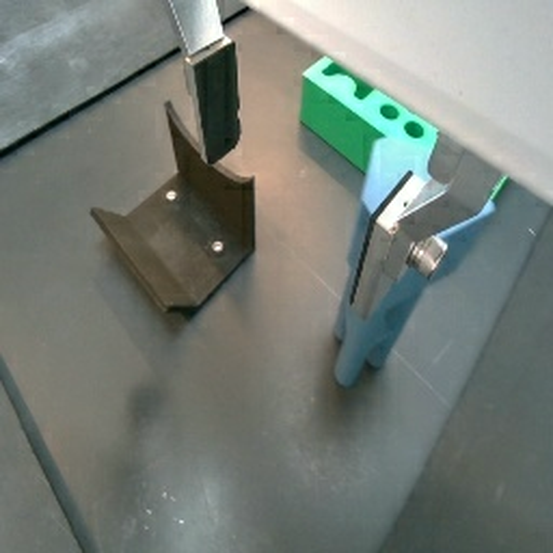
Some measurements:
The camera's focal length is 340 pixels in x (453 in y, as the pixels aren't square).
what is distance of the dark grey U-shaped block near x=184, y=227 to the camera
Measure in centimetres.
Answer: It's about 34.9 centimetres away.
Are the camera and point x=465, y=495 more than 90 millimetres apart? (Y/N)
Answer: Y
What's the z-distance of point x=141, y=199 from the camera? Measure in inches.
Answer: Its depth is about 14.8 inches.
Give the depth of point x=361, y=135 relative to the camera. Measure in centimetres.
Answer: I'd estimate 37.8 centimetres.
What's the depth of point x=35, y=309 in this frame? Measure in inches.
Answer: I'd estimate 12.3 inches.
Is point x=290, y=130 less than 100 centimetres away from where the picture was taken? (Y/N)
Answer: Y
